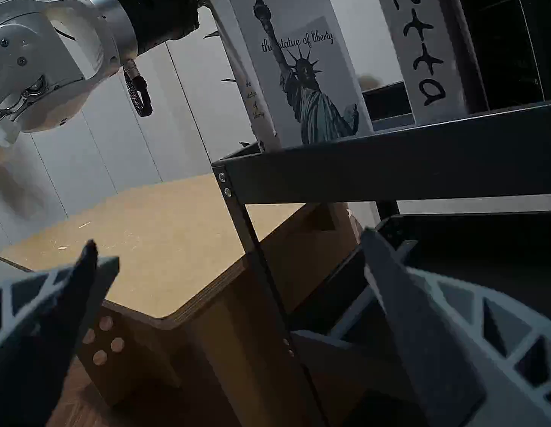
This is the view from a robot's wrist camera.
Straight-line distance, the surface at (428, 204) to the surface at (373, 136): 178.8 centimeters.
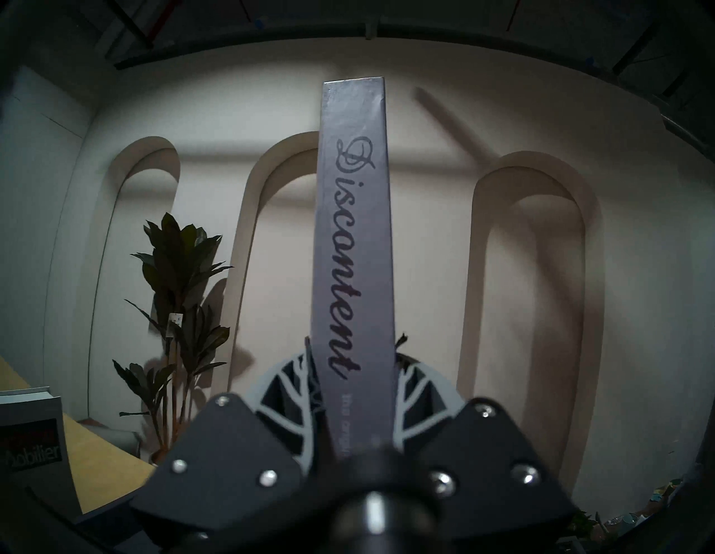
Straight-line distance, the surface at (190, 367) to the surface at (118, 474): 98.0 centimeters.
